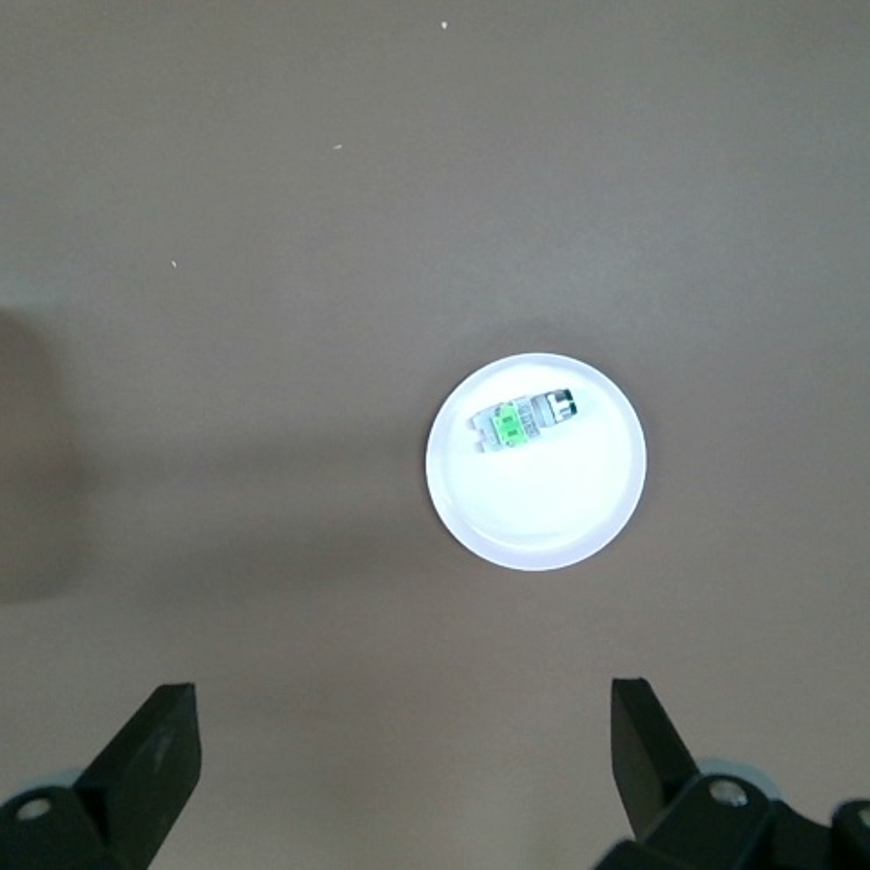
### 10 cm of clearance, enough for the white plate at pixel (x=539, y=506)?
no

